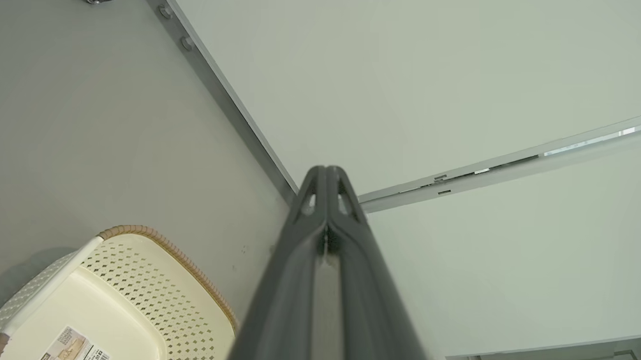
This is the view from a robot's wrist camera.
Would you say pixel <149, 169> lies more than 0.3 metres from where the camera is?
Yes.
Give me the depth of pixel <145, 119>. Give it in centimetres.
It's about 61.7 centimetres away.
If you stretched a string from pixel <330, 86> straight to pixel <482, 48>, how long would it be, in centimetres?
It comes to 33.9 centimetres.
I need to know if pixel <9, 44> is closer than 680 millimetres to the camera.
Yes.
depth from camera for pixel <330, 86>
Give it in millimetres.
It's roughly 740 millimetres from the lens.
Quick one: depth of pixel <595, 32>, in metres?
Roughly 0.584 metres from the viewpoint.
